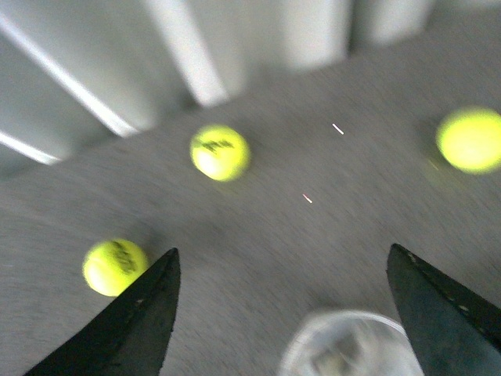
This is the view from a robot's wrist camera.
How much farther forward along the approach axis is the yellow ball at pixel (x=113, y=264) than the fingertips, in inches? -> roughly 7.2 in
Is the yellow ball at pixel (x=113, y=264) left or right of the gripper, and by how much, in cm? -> left by 16.0 cm
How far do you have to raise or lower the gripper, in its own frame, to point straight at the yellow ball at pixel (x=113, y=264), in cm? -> down by 17.3 cm
